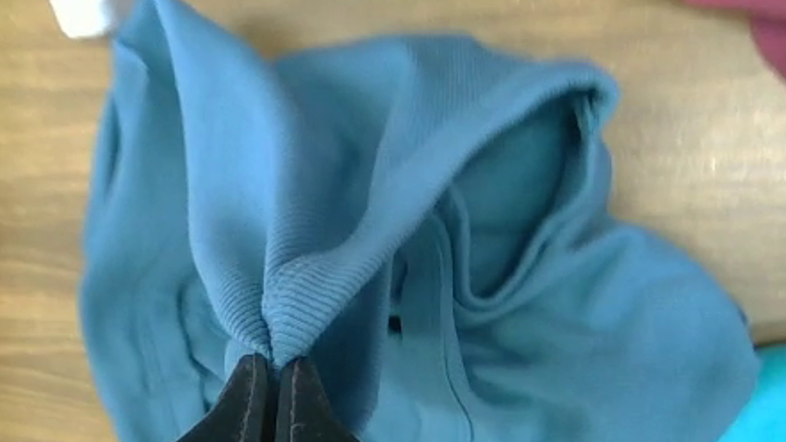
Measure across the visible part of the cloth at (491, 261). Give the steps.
Real span ≈ 24.3 cm
Opposite edges: (86, 220), (716, 284)
Span in the image = √((716 − 86)² + (284 − 220)²) = 633 px
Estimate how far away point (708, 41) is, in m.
0.239
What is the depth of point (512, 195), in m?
0.242
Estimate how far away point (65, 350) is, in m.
0.366
